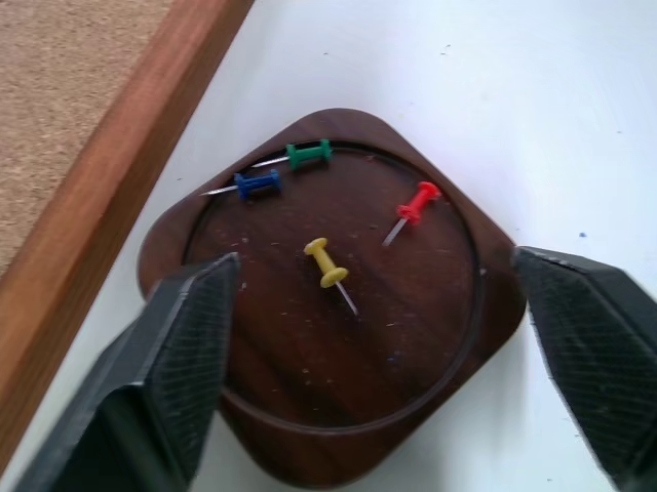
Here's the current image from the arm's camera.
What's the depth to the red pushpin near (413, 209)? Roughly 119 mm.
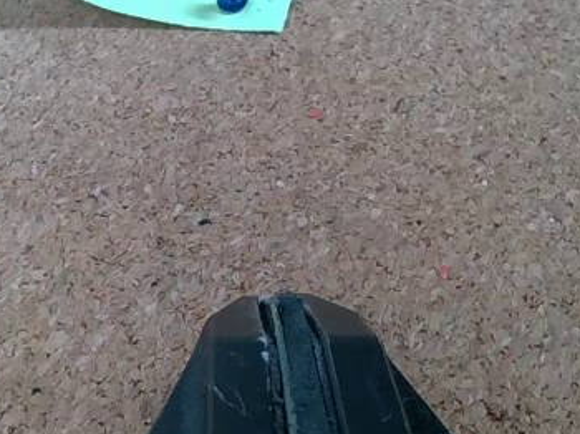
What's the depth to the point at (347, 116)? Roughly 138 mm.
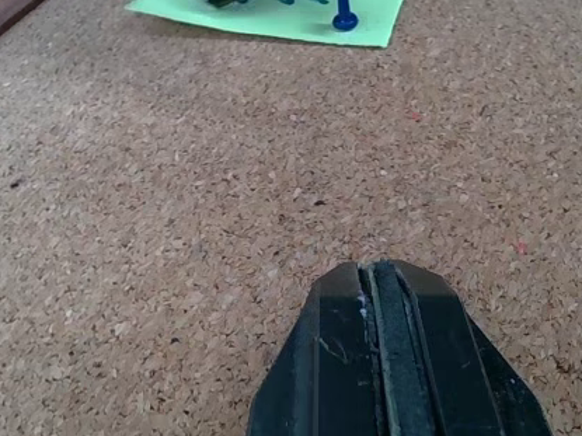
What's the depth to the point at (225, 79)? Roughly 157 mm.
